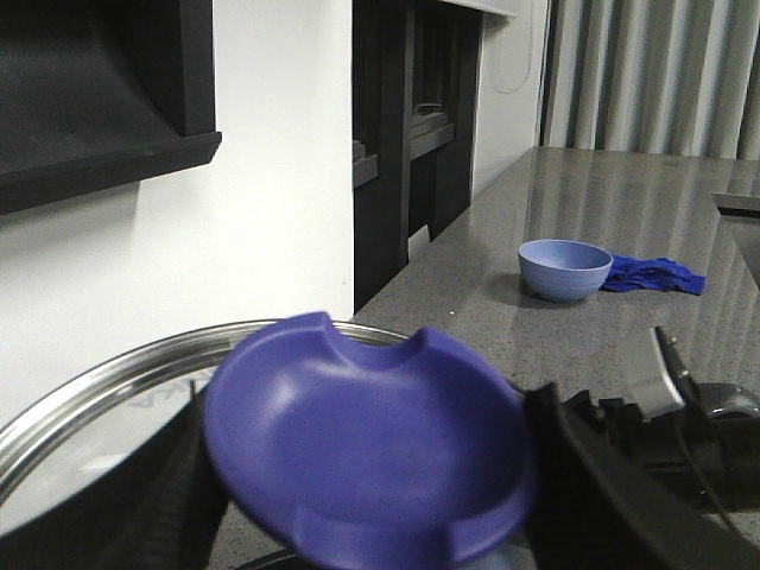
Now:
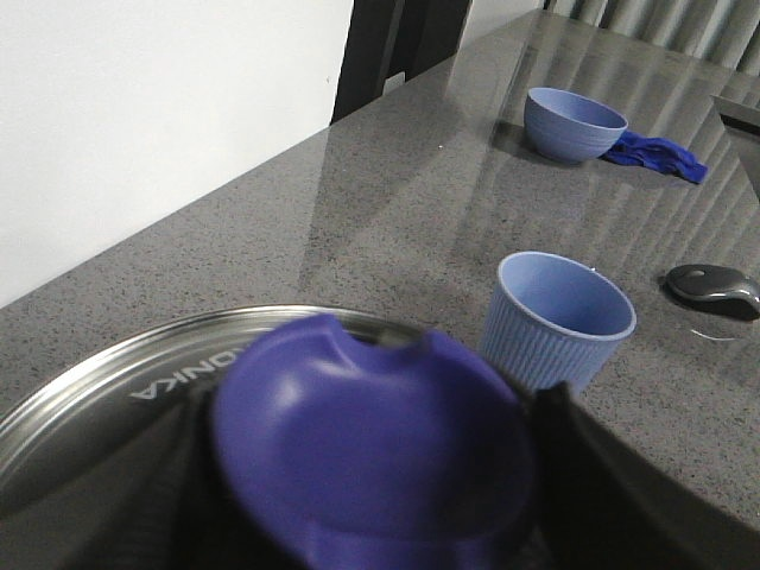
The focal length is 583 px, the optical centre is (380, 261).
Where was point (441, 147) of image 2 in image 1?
[452, 313]
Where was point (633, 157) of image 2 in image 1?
[631, 282]
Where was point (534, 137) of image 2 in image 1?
[533, 286]
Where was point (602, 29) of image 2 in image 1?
[598, 150]
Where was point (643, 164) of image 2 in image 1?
[642, 287]
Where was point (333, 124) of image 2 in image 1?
[356, 313]
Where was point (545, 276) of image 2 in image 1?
hidden
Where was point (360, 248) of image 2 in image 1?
hidden
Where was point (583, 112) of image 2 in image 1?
[571, 257]
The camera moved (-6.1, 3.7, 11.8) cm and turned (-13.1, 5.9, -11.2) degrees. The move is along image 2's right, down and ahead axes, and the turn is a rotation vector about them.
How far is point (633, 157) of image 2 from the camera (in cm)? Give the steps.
Same point in image 1: (631, 282)
Lens distortion: small
Corrected for the turn = (631, 282) rotated by (13.1, -5.9, 11.2) degrees = (569, 192)
Parallax in x = 569 - 633 = -64 px
Pixels from centre = 569 - 380 = 189 px
Depth = (focal length * move right - pixels from centre * move ahead) / parallax = (583 * (-6.1) - 189 * 11.8) / (-64) = (-3556.3 - 2230.2) / (-64) = -5786.5 / (-64) = 90.4 cm
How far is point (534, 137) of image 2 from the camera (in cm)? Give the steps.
Same point in image 1: (533, 286)
Lens distortion: small
Corrected for the turn = (533, 286) rotated by (13.1, -5.9, 11.2) degrees = (477, 176)
Parallax in x = 477 - 534 = -57 px
Pixels from centre = 477 - 380 = 97 px
Depth = (focal length * move right - pixels from centre * move ahead) / parallax = (583 * (-6.1) - 97 * 11.8) / (-57) = (-3556.3 - 1144.6) / (-57) = -4700.9 / (-57) = 82.5 cm
